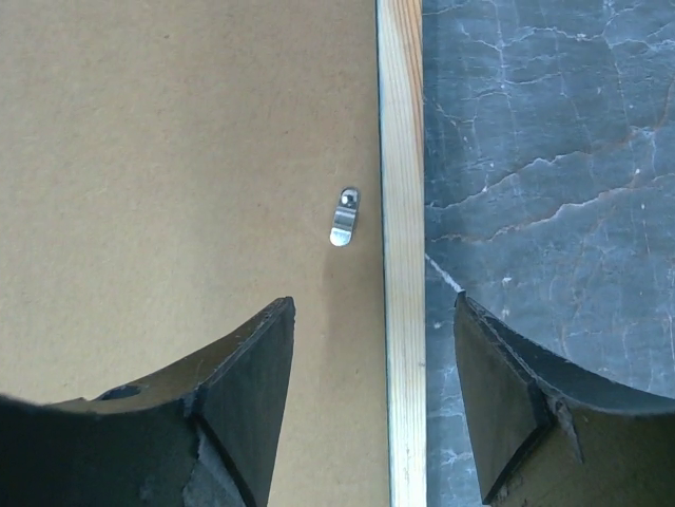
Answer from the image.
the spot at (4,356) camera depth = 0.203m
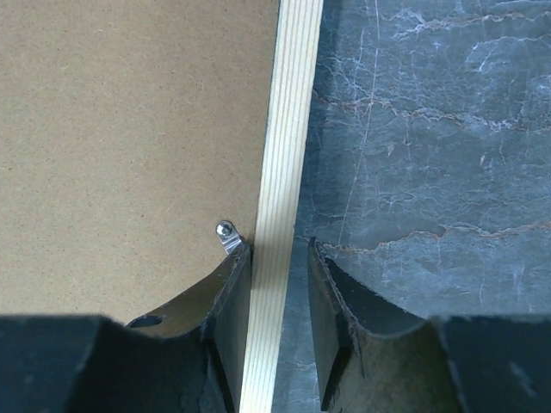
the spot at (21,255) camera depth = 0.158m
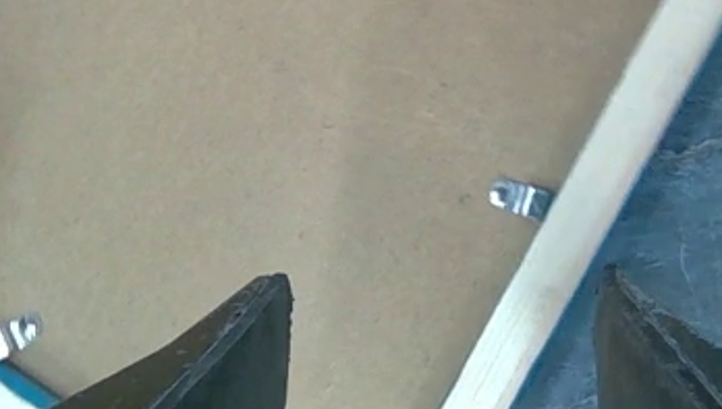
the spot at (287,119) camera depth = 0.252m
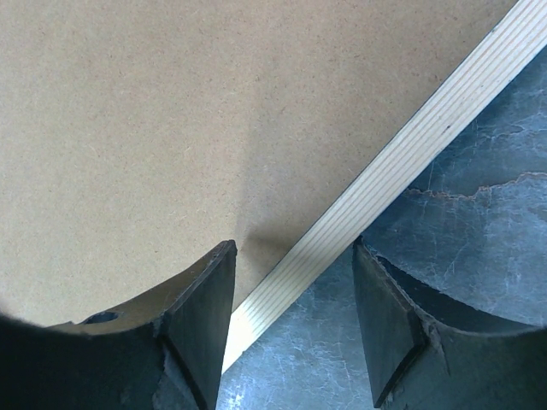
the spot at (274,141) camera depth = 0.152m
